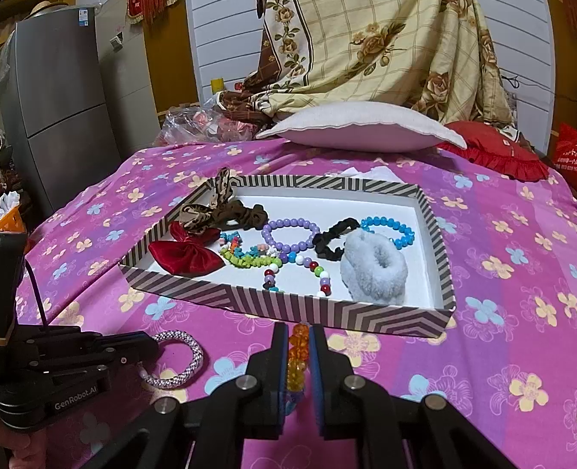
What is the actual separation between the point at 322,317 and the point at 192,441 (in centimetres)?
14.7

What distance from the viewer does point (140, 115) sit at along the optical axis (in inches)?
55.74

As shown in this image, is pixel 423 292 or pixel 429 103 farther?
pixel 429 103

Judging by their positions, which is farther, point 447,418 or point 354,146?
point 354,146

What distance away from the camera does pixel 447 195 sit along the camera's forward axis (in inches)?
15.19

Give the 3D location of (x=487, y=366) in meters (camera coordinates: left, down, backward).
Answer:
(-0.160, 0.100, -0.144)

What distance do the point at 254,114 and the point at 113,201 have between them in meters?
0.597

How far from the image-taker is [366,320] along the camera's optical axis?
18.3 cm

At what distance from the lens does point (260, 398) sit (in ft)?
0.229

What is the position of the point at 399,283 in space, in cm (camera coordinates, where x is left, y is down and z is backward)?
(-8.3, 3.5, -18.1)

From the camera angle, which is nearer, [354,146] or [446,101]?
[354,146]

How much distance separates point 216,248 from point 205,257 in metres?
0.032

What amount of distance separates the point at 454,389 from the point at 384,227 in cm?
21.3

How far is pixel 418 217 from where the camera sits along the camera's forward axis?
0.318 m

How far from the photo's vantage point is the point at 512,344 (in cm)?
15.3

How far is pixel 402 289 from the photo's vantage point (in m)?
0.187

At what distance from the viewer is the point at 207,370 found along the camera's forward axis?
0.178m

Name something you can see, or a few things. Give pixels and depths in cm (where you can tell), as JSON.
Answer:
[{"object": "pillow", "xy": [361, 131], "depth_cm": 48.4}, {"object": "silver bracelet", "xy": [190, 356]}, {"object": "leopard scrunchie", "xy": [215, 213], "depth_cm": 33.3}, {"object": "striped box", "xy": [339, 310], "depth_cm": 18.4}, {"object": "grey fluffy scrunchie", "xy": [375, 270], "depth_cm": 18.5}, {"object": "fridge", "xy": [57, 111]}]
